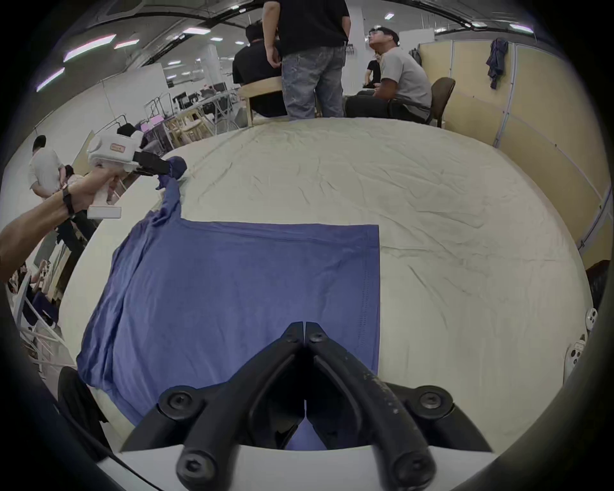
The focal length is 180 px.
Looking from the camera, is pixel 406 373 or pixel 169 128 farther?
pixel 169 128

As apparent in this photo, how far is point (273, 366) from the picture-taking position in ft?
0.21

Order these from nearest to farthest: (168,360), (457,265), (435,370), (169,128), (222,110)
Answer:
(435,370) < (168,360) < (457,265) < (222,110) < (169,128)

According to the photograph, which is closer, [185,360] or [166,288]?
[185,360]

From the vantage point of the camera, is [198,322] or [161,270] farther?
[161,270]

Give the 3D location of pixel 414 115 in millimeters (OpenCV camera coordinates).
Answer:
(703, -857, 849)

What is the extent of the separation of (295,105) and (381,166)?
0.74 m

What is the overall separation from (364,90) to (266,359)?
1.76m

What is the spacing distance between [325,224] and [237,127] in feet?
6.47

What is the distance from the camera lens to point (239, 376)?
0.191 ft

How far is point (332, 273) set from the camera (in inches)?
8.67

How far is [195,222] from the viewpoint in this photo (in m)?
0.32

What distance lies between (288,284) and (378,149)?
425 mm

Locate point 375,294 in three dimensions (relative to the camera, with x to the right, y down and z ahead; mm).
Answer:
(80, 56, 197)

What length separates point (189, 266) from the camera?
0.25 m

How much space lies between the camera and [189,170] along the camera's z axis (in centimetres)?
51.8

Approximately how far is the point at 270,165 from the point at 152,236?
32.8cm

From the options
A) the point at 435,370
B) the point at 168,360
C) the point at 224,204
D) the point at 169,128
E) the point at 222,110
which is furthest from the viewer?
the point at 169,128

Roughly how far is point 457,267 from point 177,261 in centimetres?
43.9

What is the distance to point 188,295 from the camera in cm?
22.2

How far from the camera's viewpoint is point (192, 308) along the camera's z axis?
20.9 centimetres

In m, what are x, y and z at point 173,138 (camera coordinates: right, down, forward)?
(-2.487, -1.994, 2.358)

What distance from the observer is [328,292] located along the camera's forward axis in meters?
0.21
